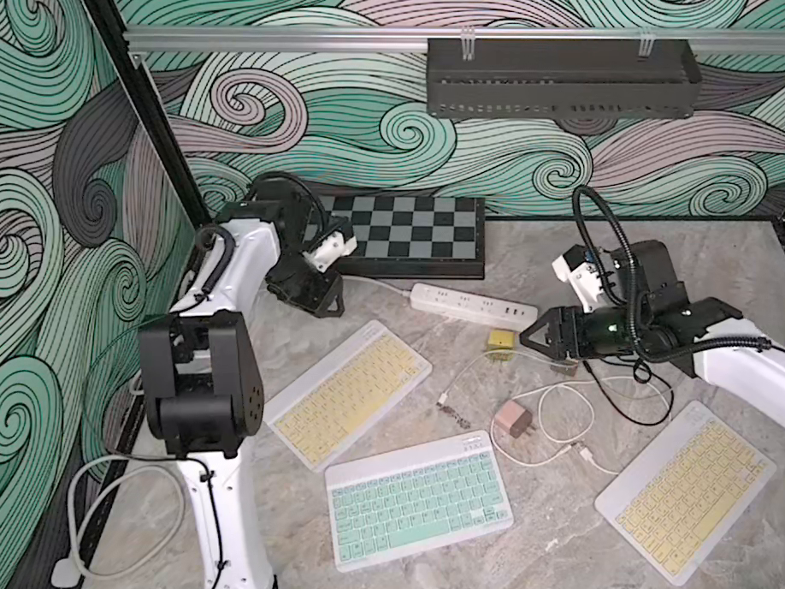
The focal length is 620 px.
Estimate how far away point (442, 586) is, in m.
0.811
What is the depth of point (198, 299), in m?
0.606
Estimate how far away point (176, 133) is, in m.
1.128
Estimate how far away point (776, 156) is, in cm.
117.4
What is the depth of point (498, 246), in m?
1.205
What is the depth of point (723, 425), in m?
0.953
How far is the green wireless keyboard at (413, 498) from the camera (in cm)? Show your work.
Actual size ≈ 13.9 cm
Endpoints: (403, 448), (423, 547)
Size in the image = √((423 - 403)² + (547 - 448)²) = 101 px
Distance from the camera = focal length · actual size / size in the image = 620 · 13.9 / 101 = 85.3 cm
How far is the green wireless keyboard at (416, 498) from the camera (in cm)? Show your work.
Actual size ≈ 25.3 cm
Endpoints: (328, 516), (505, 481)
Size in the image = √((505 - 328)² + (516 - 481)²) = 180 px
Distance from the camera = focal length · actual size / size in the image = 620 · 25.3 / 180 = 87.1 cm
